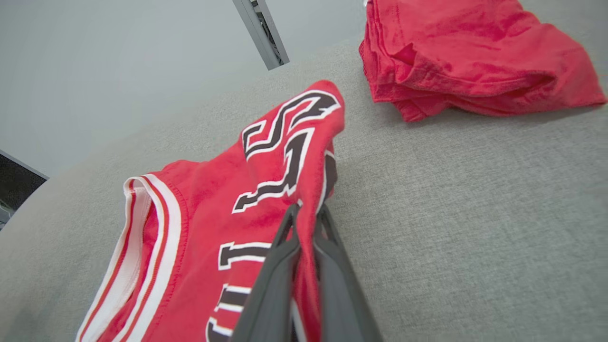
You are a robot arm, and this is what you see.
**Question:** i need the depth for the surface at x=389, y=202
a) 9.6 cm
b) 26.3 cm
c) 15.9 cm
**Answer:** c

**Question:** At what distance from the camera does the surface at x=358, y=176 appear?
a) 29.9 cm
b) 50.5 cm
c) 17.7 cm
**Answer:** c

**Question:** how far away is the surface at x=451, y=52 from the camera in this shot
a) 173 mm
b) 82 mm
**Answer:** a

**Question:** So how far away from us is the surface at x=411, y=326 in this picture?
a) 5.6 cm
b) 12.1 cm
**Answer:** b

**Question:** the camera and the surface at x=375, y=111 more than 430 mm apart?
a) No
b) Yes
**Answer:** a

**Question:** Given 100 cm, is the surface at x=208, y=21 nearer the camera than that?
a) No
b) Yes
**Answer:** b

